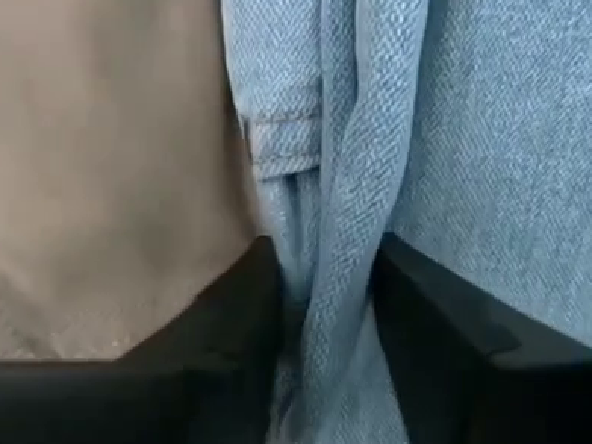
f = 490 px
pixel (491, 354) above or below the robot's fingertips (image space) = below
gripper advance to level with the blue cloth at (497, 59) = 0.3 inches
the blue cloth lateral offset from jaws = right: 1.3 inches
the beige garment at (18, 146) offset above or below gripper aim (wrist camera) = up: 1.1 inches
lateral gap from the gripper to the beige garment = left: 2.5 inches
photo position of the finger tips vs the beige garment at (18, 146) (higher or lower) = lower
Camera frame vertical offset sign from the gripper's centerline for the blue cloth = up
